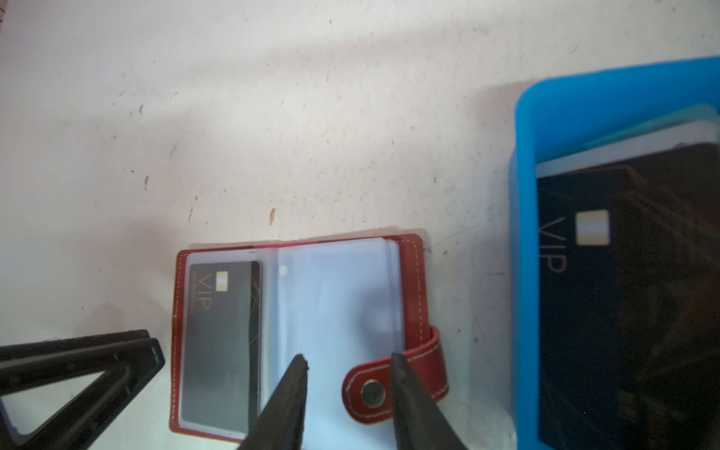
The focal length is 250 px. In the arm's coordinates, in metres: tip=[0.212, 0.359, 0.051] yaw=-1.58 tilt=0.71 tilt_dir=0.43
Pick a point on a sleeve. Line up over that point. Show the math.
Sleeve: at (335, 303)
Where the gripper would land: (366, 343)
Gap right in the image ≈ -0.016 m
Gap up in the image ≈ 0.017 m
Image right, in the arm's axes = (cos(yaw), sin(yaw)) = (cos(-1.58), sin(-1.58)) = (-0.009, -1.000)
Image up, in the arm's axes = (-sin(yaw), cos(yaw)) = (1.000, -0.009)
Move = gap right · image right + gap up · image up = -0.016 · (-0.009, -1.000) + 0.017 · (1.000, -0.009) = (0.017, 0.016) m
New position = tip + move = (0.212, 0.359) + (0.017, 0.016) = (0.229, 0.375) m
Distance to move = √(0.017² + 0.016²) = 0.023 m
Already lined up (within 0.02 m)? 0.023 ≥ 0.02, so no
